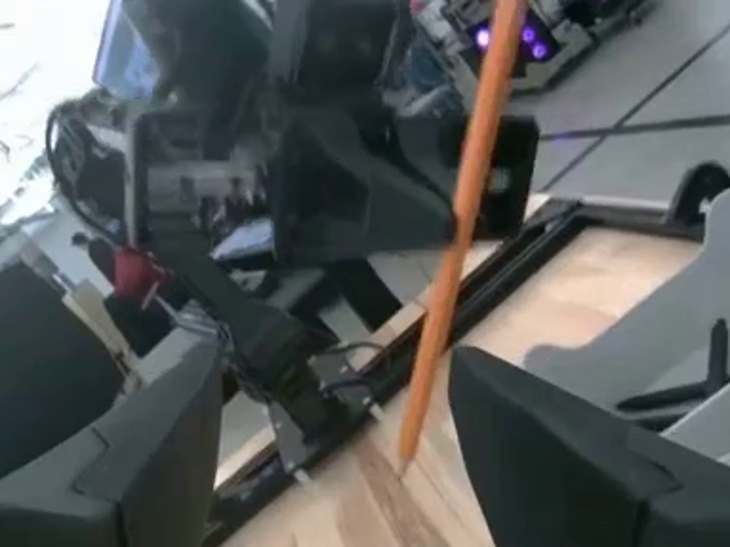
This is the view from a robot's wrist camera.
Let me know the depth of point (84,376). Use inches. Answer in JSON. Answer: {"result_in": 168.7}
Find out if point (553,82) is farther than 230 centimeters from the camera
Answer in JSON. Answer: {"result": true}
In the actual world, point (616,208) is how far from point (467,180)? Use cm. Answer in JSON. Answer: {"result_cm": 54.5}
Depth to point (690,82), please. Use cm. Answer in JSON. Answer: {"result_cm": 319.7}
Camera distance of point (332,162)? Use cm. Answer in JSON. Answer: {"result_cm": 23.3}
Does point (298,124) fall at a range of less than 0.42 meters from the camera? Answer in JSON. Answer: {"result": true}
